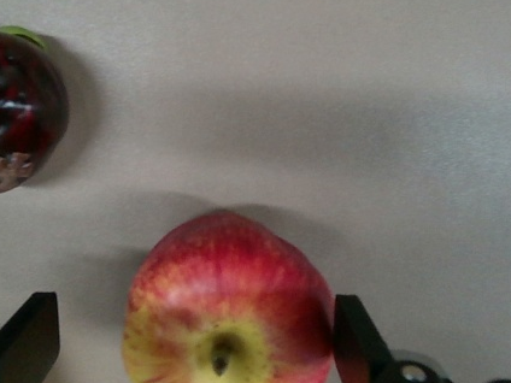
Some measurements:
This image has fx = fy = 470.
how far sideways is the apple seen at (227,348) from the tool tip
right 11 mm
